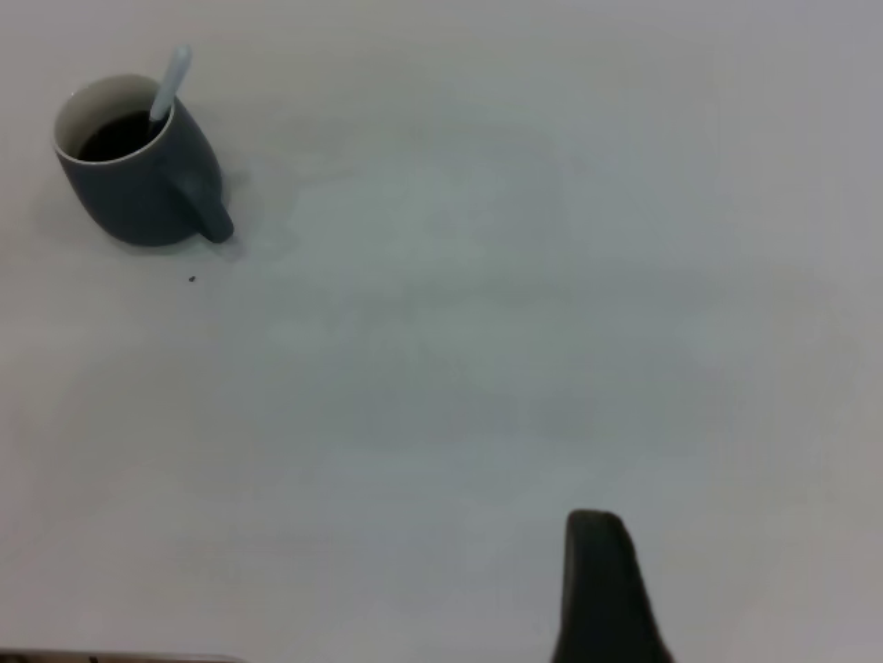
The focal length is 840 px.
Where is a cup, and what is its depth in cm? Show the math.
Location: (137, 188)
Endpoints: (80, 200), (205, 138)
Size in pixels = √((205 − 80)² + (200 − 138)²) = 140 px
Physical size ≈ 9.3 cm
Depth = focal length × physical size / size in pixels = 840 × 9.3 / 140 = 55.8 cm
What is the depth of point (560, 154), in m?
0.62
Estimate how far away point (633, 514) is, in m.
0.48
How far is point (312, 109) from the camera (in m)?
0.66
